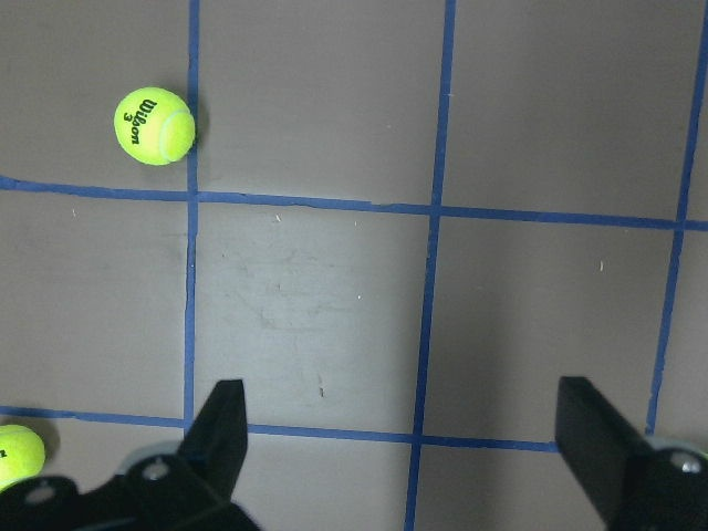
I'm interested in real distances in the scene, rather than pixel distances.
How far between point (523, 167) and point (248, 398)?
14.21 inches

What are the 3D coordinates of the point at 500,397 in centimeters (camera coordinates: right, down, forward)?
(14.1, 13.8, 53.1)

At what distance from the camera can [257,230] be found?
511mm

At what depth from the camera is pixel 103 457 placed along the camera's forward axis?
0.546 meters

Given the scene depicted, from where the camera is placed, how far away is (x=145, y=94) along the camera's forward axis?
0.444m

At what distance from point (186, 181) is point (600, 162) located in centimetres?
40.2

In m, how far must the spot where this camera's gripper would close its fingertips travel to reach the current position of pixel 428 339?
0.371

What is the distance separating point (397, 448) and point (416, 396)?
0.060 meters

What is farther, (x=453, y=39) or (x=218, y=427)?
(x=453, y=39)

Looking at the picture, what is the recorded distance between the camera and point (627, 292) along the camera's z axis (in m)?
0.515

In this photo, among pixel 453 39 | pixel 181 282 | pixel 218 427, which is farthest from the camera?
pixel 181 282

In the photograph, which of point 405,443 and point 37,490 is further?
point 405,443

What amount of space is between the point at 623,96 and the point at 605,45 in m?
0.050

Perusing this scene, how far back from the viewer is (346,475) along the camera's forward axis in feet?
1.788

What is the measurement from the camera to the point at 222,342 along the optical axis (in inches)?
20.76

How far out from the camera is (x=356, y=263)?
0.514 meters

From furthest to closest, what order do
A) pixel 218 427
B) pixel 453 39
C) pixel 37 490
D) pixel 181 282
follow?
pixel 181 282
pixel 453 39
pixel 218 427
pixel 37 490

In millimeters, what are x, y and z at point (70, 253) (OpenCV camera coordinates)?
(-293, -10, 517)

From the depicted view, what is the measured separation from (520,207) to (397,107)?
0.153 metres

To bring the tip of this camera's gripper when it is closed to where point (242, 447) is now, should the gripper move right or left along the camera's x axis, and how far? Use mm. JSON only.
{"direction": "left", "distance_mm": 44}

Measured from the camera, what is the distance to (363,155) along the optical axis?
50.0 cm

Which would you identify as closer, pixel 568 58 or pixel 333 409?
pixel 568 58

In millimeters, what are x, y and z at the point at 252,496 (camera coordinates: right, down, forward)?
(-118, 248, 550)

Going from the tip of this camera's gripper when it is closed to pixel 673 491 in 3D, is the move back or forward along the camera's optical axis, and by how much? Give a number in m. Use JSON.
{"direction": "back", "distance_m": 0.069}

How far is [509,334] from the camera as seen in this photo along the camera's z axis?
0.522 meters

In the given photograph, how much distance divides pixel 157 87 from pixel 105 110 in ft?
0.255

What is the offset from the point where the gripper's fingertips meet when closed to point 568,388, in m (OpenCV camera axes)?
(0.043, -0.006, -0.023)
